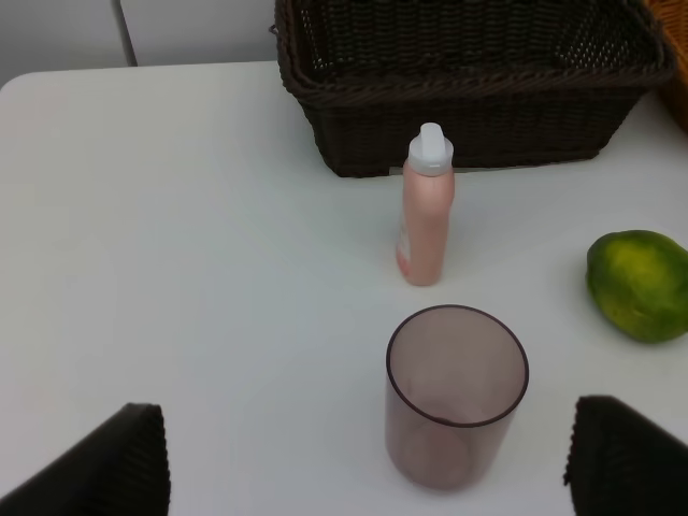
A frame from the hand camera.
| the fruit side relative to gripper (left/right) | right |
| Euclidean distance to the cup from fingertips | 253 millimeters |
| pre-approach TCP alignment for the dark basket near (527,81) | 125 millimeters to the right and 11 millimeters up |
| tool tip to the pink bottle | 299 millimeters |
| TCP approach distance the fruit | 272 millimeters |
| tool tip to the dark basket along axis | 376 millimeters |
